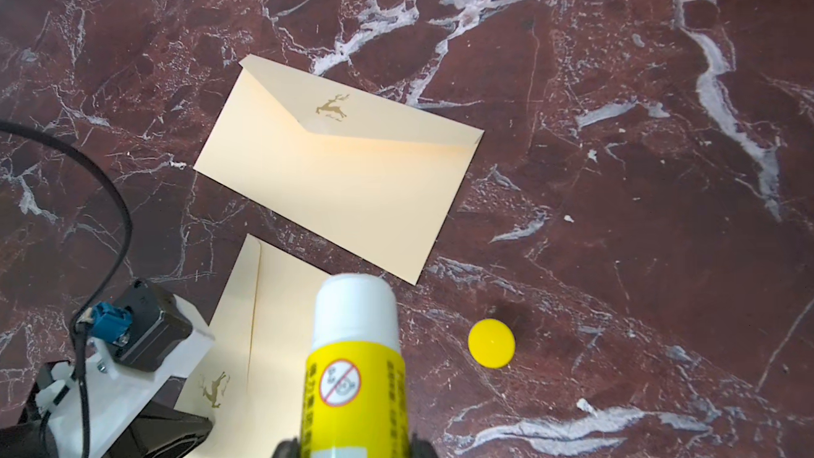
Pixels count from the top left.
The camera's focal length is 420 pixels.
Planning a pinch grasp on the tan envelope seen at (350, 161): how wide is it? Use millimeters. 107 mm
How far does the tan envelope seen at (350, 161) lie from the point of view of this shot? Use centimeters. 31.9 cm
